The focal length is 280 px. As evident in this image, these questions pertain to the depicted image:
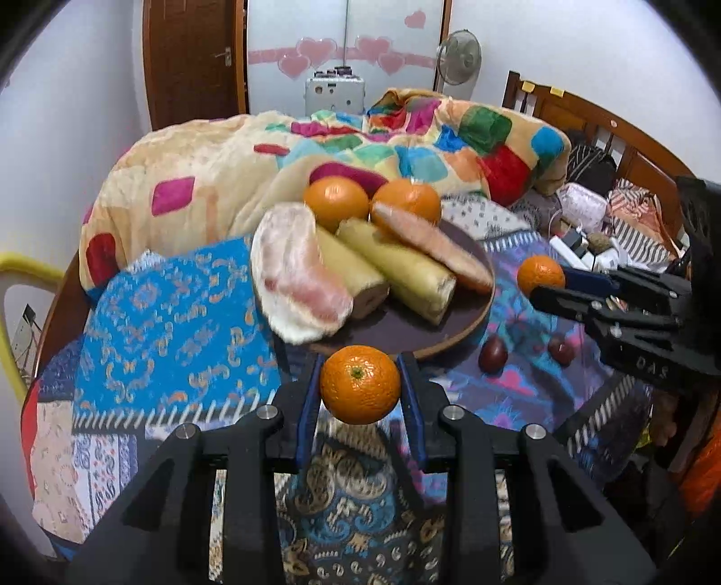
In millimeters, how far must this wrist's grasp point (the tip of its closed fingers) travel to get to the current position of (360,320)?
63

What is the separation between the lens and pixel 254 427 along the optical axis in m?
0.065

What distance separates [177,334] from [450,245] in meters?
0.222

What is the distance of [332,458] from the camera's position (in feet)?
0.424

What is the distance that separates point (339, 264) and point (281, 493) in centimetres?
14.6

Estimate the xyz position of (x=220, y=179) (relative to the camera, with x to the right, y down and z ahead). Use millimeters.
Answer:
(-255, -200, 424)

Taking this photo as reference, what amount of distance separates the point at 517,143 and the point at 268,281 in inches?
26.06

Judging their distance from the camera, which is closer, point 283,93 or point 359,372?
point 359,372

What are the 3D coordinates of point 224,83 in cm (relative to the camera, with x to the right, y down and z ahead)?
(-116.3, -175.3, 163.8)

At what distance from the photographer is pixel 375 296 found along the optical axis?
7.30 inches

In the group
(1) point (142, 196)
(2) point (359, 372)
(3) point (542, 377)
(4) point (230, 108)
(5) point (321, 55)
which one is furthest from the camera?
(4) point (230, 108)

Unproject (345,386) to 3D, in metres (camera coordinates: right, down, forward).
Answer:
(-0.006, 0.035, 0.097)

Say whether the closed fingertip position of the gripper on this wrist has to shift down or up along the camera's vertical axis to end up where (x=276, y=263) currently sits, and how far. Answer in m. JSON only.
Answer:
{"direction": "up", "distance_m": 0.052}

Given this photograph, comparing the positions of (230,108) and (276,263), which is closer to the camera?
(276,263)

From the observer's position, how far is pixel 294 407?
0.078m

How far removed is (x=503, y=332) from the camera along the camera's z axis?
192 millimetres

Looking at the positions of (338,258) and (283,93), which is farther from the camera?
(283,93)

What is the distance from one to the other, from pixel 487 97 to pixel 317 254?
6.373 ft

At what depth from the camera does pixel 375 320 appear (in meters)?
0.192

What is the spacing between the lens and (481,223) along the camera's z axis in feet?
0.996

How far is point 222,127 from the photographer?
0.673 metres

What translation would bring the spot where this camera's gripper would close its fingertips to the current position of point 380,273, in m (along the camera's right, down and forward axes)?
(0.013, -0.046, 0.055)

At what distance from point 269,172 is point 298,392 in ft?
1.556

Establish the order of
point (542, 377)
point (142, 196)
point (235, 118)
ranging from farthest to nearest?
point (235, 118) > point (142, 196) > point (542, 377)

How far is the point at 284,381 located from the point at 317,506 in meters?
0.080

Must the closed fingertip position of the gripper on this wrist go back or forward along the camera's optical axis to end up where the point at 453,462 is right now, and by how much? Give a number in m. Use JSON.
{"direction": "back", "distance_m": 0.071}

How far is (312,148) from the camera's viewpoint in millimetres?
472
